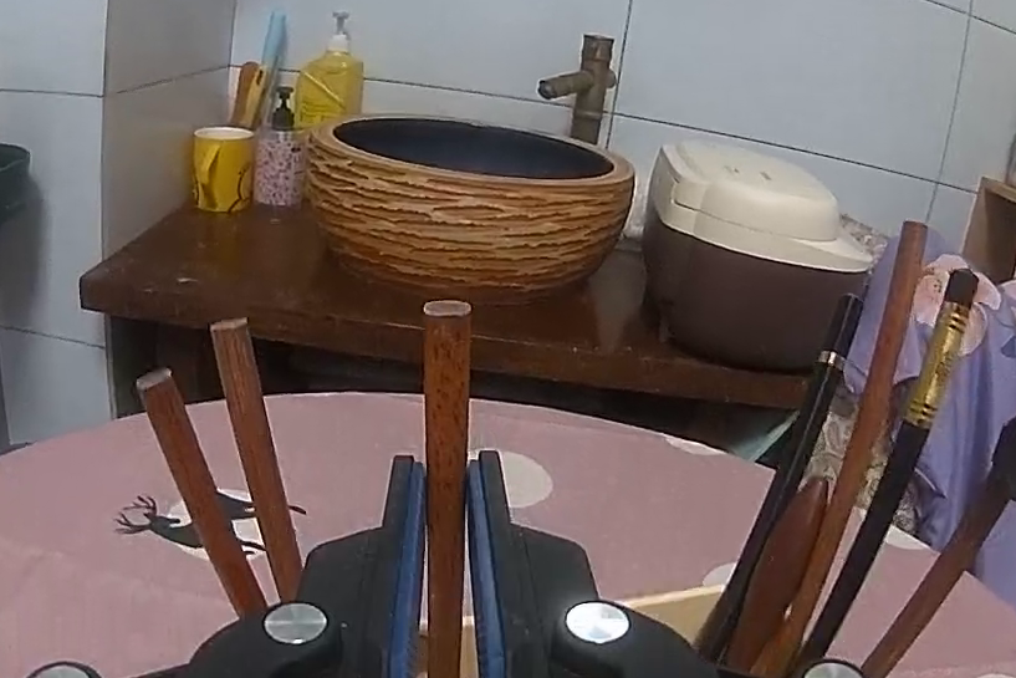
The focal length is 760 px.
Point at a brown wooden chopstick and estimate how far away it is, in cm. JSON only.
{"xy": [241, 426], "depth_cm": 14.0}
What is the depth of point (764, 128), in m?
1.106
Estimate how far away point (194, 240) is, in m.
0.885
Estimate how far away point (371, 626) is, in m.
0.082
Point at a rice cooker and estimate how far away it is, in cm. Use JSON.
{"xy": [752, 258], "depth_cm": 66.6}
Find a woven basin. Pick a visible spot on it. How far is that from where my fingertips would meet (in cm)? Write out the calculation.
Where the fingertips would meet: at (445, 479), depth ~ 13.1 cm
Woven basin: at (455, 207), depth ~ 73.0 cm
Ahead = object depth - fingertip depth = 73.0 - 13.1 = 59.9 cm
Right of the fingertips ~ 0.9 cm
Down from the fingertips ~ -10.6 cm
Straight-line distance = sqrt(ahead**2 + right**2 + down**2) = sqrt(59.9**2 + 0.9**2 + (-10.6)**2) = 60.8 cm
